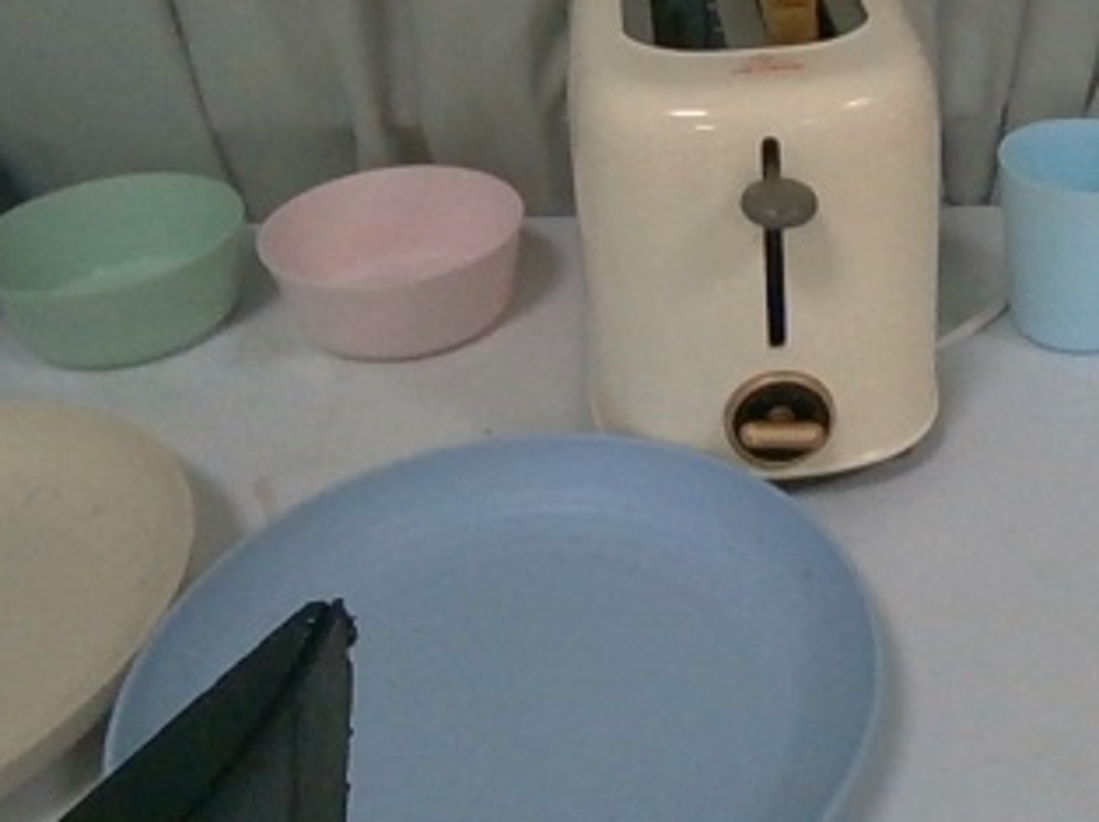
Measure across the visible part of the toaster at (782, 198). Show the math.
Physical span ≈ 12.6 cm
Edges: (580, 207), (940, 192)
Span in pixels = √((940 − 580)² + (207 − 192)²) = 360 px
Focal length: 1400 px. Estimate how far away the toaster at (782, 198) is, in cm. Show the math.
Distance from the camera = focal length × physical span ÷ span in pixels = 1400 × 12.6 ÷ 360 = 49.0 cm
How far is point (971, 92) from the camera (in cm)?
67.2
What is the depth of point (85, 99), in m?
0.665
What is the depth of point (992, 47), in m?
0.658
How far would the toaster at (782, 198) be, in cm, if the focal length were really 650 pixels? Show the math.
Distance from the camera = focal length × physical span ÷ span in pixels = 650 × 12.6 ÷ 360 = 22.8 cm
